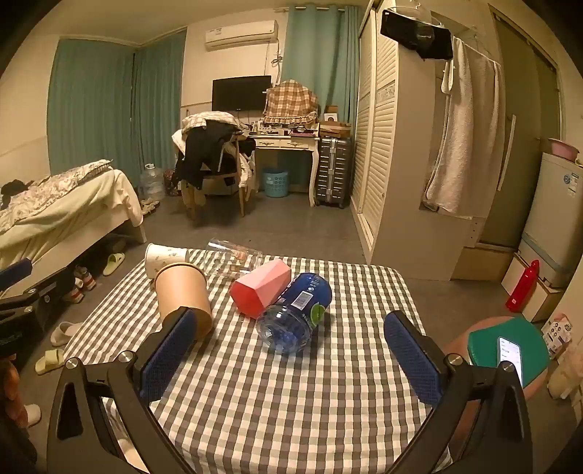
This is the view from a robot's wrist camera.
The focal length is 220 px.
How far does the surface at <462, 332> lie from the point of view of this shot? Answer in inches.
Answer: 34.0
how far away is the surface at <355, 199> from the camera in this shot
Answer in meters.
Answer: 2.125
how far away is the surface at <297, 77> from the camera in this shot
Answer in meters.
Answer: 2.045
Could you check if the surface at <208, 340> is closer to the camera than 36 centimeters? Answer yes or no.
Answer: yes
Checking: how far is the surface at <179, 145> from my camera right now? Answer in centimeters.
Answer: 146.6
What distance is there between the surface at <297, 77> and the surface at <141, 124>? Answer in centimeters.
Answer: 244.5
